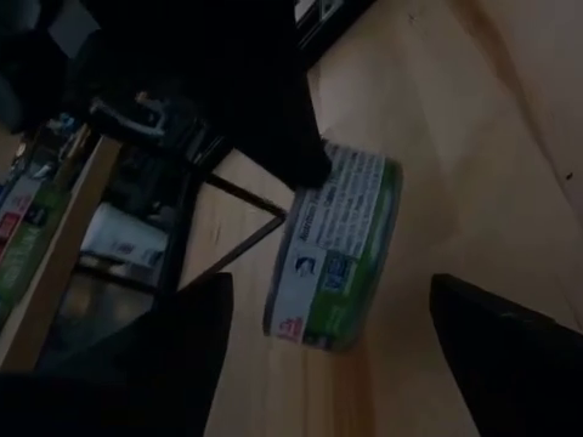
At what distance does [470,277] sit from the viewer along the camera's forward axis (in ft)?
0.573

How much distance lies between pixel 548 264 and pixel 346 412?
12.1cm

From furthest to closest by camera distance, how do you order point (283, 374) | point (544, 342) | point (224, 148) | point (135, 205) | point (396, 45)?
point (135, 205)
point (224, 148)
point (396, 45)
point (283, 374)
point (544, 342)

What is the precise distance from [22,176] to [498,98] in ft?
0.936

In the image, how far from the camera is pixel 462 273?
17.9 centimetres

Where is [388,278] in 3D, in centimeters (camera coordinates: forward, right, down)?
(21.4, 5.3, 3.3)

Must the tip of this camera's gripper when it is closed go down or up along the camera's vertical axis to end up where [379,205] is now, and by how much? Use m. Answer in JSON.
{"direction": "up", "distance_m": 0.024}

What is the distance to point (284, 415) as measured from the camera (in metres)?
0.237

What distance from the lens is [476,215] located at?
0.184m

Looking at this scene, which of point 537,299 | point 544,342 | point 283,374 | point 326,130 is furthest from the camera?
point 326,130

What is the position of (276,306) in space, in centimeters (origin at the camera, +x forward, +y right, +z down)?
(13.5, -0.5, 3.0)

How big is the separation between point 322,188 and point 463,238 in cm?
9.2

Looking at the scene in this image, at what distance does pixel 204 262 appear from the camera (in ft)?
1.440

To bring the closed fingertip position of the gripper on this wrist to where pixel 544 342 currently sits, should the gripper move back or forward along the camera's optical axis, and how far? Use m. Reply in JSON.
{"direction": "back", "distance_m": 0.045}

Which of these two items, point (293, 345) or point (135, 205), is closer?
point (293, 345)

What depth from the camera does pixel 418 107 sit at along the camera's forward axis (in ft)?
0.821

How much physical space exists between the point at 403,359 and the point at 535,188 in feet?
0.321

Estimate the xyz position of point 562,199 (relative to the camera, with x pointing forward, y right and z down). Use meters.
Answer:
(0.155, 0.110, -0.008)

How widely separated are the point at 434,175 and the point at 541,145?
0.185 ft

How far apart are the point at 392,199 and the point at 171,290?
1.240 feet

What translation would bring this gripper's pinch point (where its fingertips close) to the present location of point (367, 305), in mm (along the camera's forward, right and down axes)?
(24, 12, 10)

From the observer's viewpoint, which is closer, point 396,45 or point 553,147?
point 553,147

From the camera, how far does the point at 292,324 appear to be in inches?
5.37

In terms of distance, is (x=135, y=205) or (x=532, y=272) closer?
(x=532, y=272)

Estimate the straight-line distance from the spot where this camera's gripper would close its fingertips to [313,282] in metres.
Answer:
0.022

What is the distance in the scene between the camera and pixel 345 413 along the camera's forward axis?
201mm

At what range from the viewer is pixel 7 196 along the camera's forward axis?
0.240 metres
